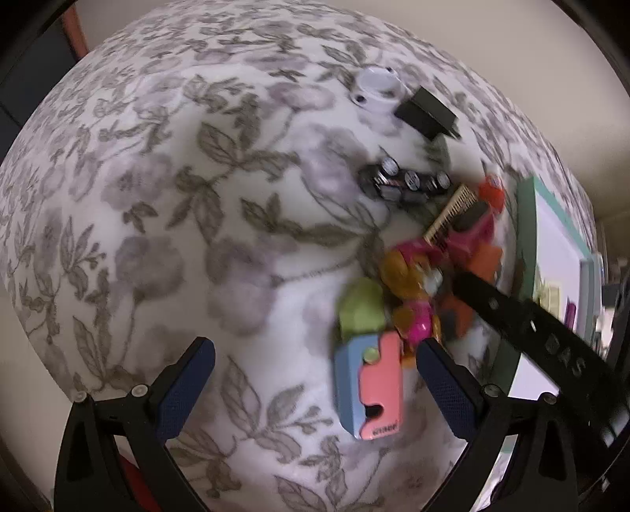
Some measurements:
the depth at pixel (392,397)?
The depth is 0.129 m.

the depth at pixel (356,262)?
The depth is 0.161 m.

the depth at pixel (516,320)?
The depth is 0.084 m.

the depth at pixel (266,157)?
The depth is 0.166 m.

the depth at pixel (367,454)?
The depth is 0.138 m.

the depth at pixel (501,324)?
The depth is 0.095 m.

